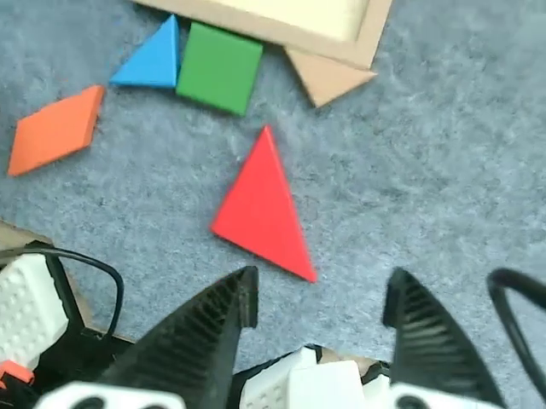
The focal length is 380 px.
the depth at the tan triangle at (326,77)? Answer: about 18.7 cm
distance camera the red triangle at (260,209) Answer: about 21.0 cm
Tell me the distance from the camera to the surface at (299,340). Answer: about 24.0 cm
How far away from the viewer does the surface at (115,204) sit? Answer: about 21.9 cm
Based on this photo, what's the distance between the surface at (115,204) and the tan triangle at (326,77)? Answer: about 13.5 cm
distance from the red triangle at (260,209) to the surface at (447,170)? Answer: about 10.2 cm
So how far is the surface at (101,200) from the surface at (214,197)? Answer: about 6.4 cm
